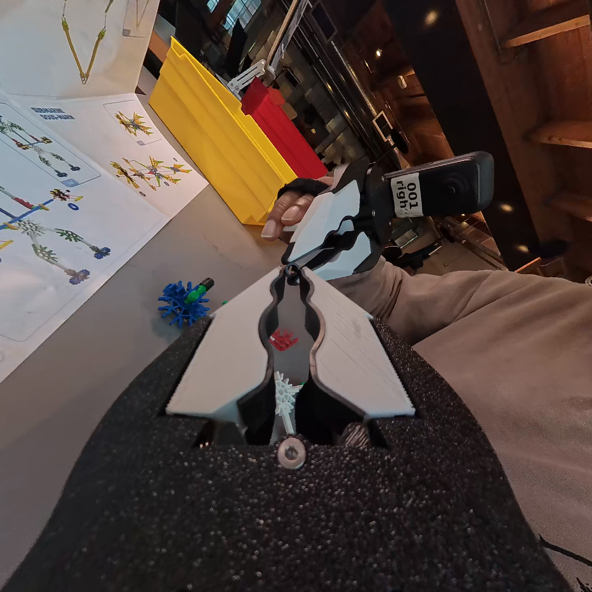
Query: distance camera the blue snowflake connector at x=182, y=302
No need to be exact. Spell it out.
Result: One hundred ninety-three millimetres.
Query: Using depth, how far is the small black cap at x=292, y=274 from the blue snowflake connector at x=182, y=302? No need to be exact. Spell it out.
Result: One hundred one millimetres.
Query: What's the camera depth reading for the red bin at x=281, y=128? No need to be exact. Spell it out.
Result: Six hundred ninety-one millimetres.
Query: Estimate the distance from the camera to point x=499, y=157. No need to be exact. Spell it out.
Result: Three thousand five hundred thirty-eight millimetres.
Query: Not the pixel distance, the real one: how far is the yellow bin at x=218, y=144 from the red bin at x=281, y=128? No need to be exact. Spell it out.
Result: Three hundred seventy-five millimetres.
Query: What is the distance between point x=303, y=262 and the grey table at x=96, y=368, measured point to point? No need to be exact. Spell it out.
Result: One hundred forty-two millimetres.
